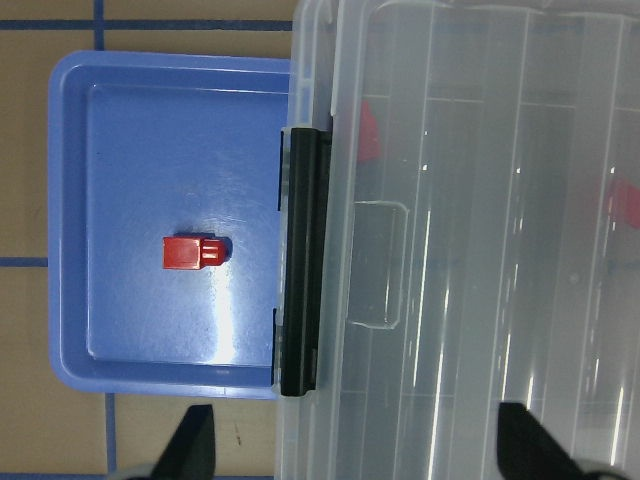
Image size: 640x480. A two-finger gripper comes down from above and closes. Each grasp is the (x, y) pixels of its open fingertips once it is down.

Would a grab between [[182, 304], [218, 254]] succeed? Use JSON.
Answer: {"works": false, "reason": "finger_hits_object"}

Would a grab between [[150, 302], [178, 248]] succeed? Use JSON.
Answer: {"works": false, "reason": "finger_hits_object"}

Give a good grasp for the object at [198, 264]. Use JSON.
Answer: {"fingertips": [[197, 226], [198, 276]]}

